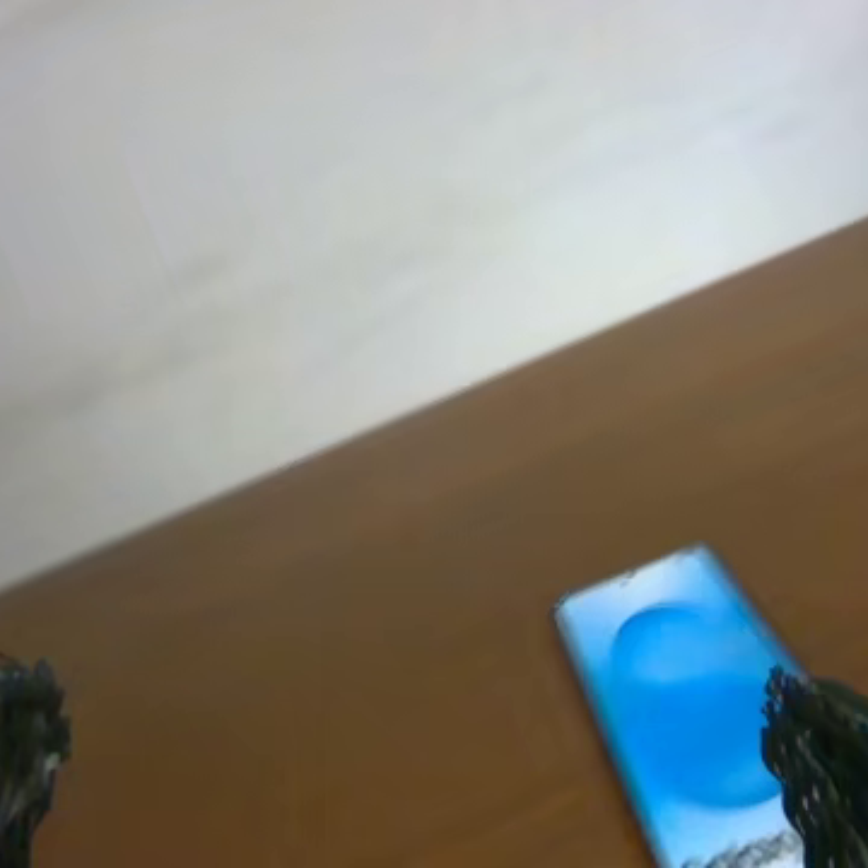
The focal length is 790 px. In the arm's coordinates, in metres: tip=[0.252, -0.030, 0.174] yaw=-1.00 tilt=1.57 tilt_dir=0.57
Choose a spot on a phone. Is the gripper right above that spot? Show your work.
Phone: at (678, 652)
Going straight down, the gripper lands: below the image
Gap right in the image ≈ 0.041 m
Gap up in the image ≈ 0.180 m
Image right, in the arm's axes = (cos(yaw), sin(yaw)) = (cos(-1.00), sin(-1.00)) = (0.540, -0.841)
Image up, in the arm's axes = (-sin(yaw), cos(yaw)) = (0.841, 0.540)
Move = gap right * image right + gap up * image up = 0.041 * (0.540, -0.841) + 0.180 * (0.841, 0.540) = (0.174, 0.063) m
New position = tip + move = (0.252, -0.030) + (0.174, 0.063) = (0.426, 0.033) m
Length of the move = sqrt(0.174^2 + 0.063^2) = 0.185 m
Lined up (within 0.02 m)? 0.185 >= 0.02, so no
